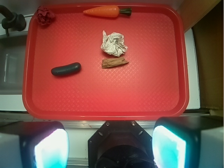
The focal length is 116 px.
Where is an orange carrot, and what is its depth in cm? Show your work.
Position in the image: (105, 11)
Opposite edges: (83, 11), (131, 11)
Size in the image = 131 - 83 = 48 px
Real size ≈ 12.4 cm
Depth = focal length * real size / size in the image = 116 * 12.4 / 48 = 30.0 cm
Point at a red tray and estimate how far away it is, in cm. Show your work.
Position in the image: (105, 101)
Opposite edges: (24, 61), (186, 61)
Size in the image = 186 - 24 = 162 px
Real size ≈ 41.0 cm
Depth = focal length * real size / size in the image = 116 * 41.0 / 162 = 29.4 cm
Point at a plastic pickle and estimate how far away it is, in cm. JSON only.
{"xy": [65, 69], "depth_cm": 27.6}
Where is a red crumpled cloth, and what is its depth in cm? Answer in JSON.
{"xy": [44, 16], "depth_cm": 28.4}
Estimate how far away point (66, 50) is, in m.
0.30
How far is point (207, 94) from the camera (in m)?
0.27
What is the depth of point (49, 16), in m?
0.29
